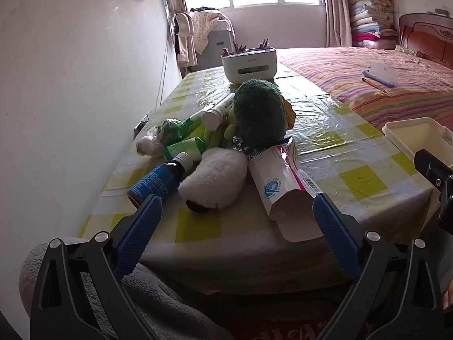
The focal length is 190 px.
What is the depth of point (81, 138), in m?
0.458
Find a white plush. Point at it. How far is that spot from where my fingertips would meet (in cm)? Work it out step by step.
Where the fingertips would meet: at (236, 194), depth ≈ 13.1 cm
White plush: at (217, 181), depth ≈ 21.5 cm
Ahead = object depth − fingertip depth = 21.5 − 13.1 = 8.4 cm
Right of the fingertips ≈ -2.2 cm
Down from the fingertips ≈ 0.7 cm
Distance = √(ahead² + right² + down²) = √(8.4² + (-2.2)² + 0.7²) = 8.7 cm
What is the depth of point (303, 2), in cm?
230.9
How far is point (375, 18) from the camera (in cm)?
167.8
